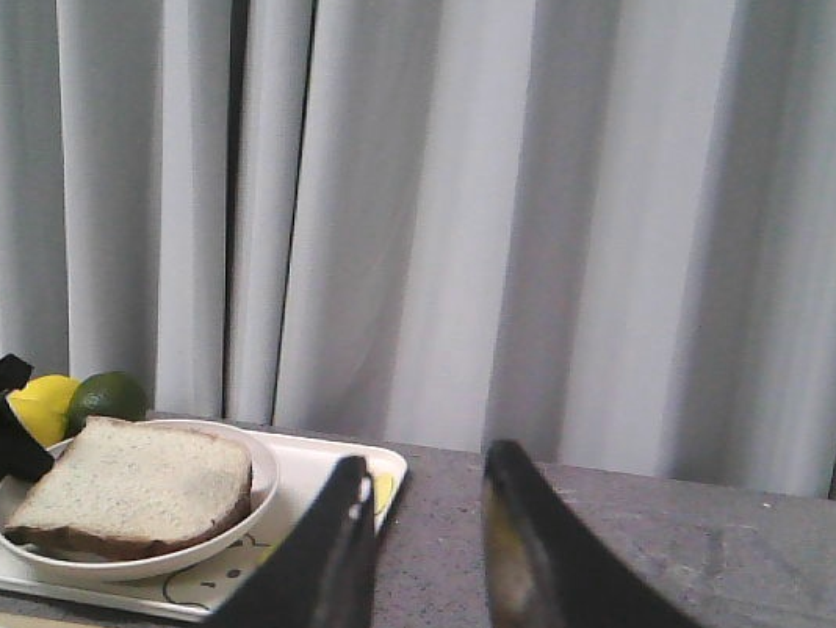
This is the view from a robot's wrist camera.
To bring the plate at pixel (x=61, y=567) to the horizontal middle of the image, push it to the right.
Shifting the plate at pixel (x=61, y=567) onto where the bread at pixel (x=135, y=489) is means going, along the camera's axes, 0.025m to the right, 0.034m up and 0.057m forward.
